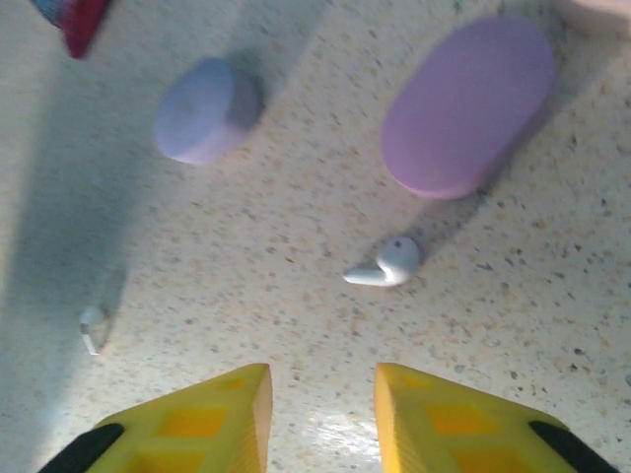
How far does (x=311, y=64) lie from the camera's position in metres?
0.18

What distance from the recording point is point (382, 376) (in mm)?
82

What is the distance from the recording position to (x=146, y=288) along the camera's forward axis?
0.788 feet

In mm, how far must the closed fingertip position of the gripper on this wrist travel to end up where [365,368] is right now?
72

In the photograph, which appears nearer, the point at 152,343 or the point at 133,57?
the point at 152,343

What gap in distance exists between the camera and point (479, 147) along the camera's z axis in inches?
4.58

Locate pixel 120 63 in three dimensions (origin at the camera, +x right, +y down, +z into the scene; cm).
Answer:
(-13.7, -12.4, 26.7)

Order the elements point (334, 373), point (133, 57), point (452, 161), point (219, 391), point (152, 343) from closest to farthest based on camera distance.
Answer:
point (219, 391) → point (452, 161) → point (334, 373) → point (152, 343) → point (133, 57)

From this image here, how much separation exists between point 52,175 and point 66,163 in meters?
0.02

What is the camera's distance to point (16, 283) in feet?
1.12

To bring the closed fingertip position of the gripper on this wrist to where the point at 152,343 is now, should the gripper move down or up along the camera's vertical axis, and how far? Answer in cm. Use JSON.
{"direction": "down", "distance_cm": 2.8}

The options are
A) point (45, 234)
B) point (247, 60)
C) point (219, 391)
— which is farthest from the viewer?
point (45, 234)

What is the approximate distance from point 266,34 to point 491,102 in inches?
5.13

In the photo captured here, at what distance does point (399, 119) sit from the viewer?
0.13m

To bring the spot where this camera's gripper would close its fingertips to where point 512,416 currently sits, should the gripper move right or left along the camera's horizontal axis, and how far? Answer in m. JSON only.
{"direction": "right", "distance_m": 0.032}

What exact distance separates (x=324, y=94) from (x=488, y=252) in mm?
100

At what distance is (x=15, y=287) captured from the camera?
342 millimetres

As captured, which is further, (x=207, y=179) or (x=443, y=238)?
(x=207, y=179)

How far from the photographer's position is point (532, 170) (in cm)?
13.0

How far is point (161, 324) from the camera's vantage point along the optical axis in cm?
23.1

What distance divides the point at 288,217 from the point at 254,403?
0.391 ft

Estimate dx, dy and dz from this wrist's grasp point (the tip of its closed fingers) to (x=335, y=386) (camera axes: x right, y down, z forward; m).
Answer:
(0.007, 0.029, 0.074)

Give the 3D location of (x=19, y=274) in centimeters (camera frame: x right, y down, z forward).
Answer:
(-26.4, 3.0, 33.9)

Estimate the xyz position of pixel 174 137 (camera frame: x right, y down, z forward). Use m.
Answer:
(-0.072, -0.052, 0.193)

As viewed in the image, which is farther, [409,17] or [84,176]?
[84,176]

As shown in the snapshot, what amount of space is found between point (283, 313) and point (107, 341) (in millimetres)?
152

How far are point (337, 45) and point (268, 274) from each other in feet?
0.36
